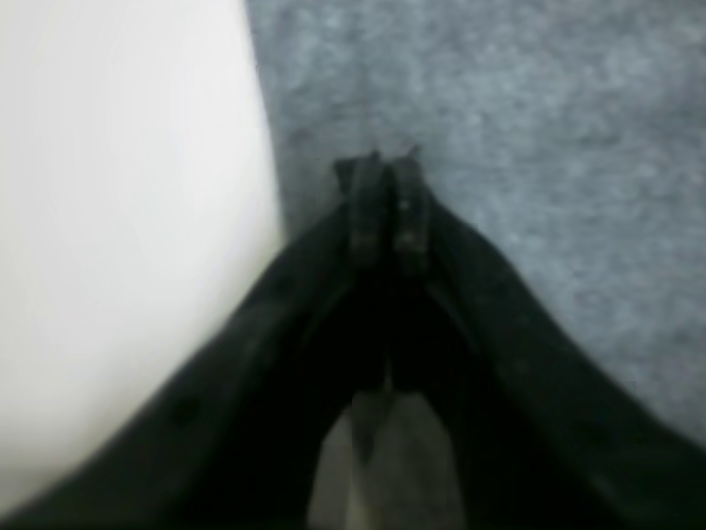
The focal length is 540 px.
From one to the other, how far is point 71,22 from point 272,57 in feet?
0.161

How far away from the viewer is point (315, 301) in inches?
3.14

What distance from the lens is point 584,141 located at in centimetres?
12.4

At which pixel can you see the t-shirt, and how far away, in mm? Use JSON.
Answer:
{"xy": [641, 121], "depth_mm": 121}

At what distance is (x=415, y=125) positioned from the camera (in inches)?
5.10

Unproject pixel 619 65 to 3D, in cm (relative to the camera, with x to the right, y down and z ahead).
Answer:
(6.3, -4.7, 11.9)

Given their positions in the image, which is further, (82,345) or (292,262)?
(82,345)

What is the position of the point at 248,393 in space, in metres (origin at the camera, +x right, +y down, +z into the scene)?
(-0.012, 0.015, 0.066)

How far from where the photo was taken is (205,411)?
64 millimetres

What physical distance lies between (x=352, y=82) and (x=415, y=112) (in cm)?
1.7

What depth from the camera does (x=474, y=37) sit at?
0.124m

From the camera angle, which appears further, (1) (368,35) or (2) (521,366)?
(1) (368,35)

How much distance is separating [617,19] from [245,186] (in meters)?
0.099

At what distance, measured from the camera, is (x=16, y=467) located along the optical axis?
154 mm

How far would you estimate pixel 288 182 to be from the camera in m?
0.136

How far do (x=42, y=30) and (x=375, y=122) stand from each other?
0.273ft

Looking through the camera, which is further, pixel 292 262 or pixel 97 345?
pixel 97 345

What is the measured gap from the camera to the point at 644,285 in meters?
0.127
